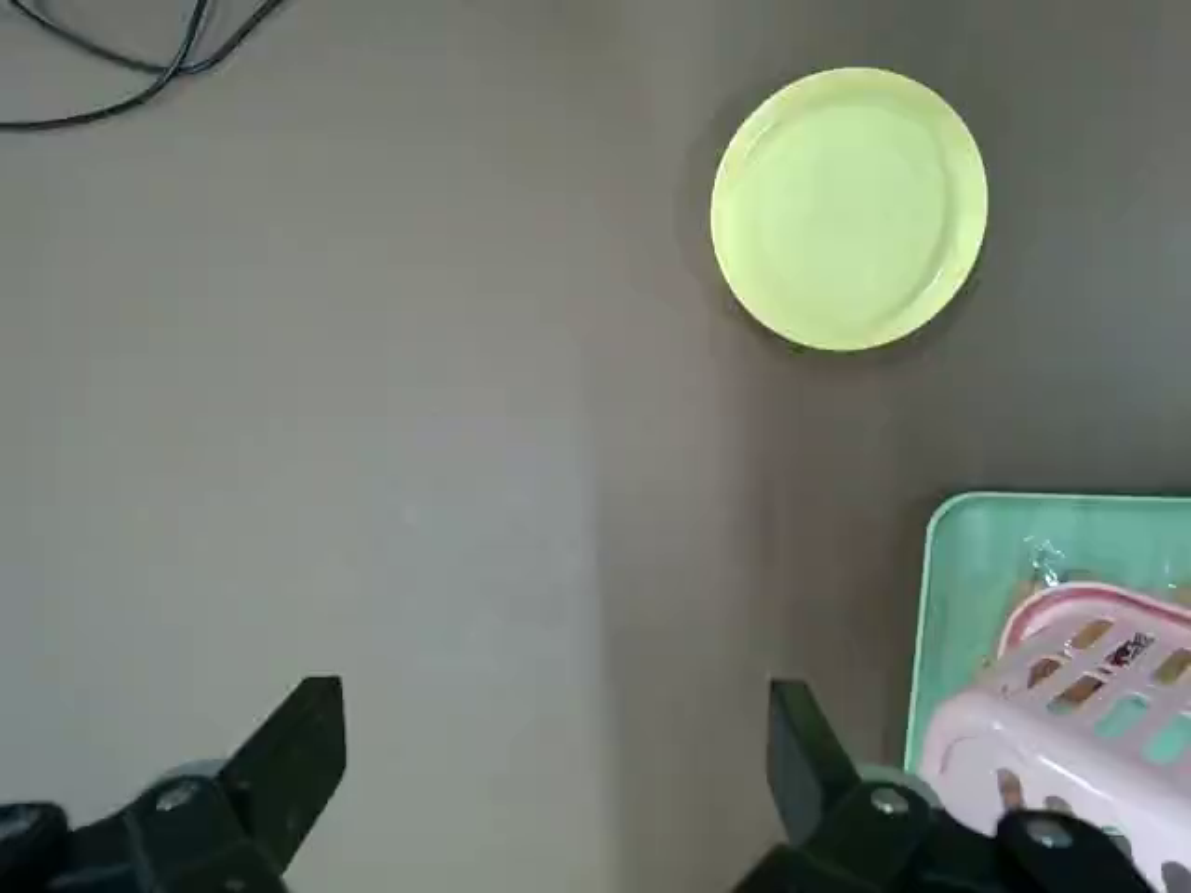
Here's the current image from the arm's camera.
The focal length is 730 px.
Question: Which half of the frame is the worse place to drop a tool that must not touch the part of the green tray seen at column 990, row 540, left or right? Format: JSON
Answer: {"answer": "right"}

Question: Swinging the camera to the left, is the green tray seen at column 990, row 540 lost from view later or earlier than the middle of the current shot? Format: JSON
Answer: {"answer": "earlier"}

